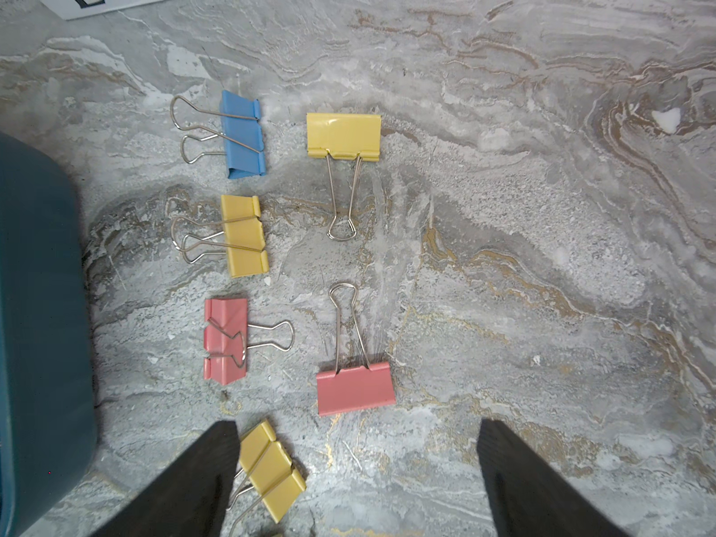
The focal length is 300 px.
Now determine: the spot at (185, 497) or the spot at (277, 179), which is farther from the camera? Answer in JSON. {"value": "spot at (277, 179)"}
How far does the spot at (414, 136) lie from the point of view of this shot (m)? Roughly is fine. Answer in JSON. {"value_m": 0.22}
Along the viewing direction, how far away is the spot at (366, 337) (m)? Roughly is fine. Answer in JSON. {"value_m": 0.22}
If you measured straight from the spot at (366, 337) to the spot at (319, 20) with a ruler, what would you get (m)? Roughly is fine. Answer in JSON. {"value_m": 0.22}
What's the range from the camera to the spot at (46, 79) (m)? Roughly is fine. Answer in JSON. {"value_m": 0.22}
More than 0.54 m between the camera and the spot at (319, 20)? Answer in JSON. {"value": false}
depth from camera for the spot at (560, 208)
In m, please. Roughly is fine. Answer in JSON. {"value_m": 0.22}
